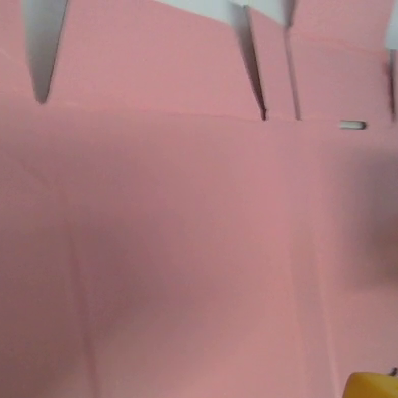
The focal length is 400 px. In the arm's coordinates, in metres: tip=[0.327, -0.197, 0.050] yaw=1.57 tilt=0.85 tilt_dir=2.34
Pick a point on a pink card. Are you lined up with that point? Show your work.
Pink card: pixel (147, 253)
Where the gripper would land if lowered straight down: (87, 368)
Gap right in the picture ≈ 0.024 m
Gap up in the picture ≈ 0.035 m
Picture right, in the arm's axes = (cos(yaw), sin(yaw)) = (cos(1.57), sin(1.57)) = (0.001, 1.000)
Picture up, in the arm's axes = (-sin(yaw), cos(yaw)) = (-1.000, 0.001)
Move = gap right × picture right + gap up × picture up = 0.024 × (0.001, 1.000) + 0.035 × (-1.000, 0.001) = (-0.035, 0.024) m
Goal = tip + move = (0.327, -0.197) + (-0.035, 0.024) = (0.292, -0.173) m
Distance to move = √((-0.035)² + 0.024²) = 0.042 m
Lined up (within 0.02 m)? 0.042 ≥ 0.02, so no
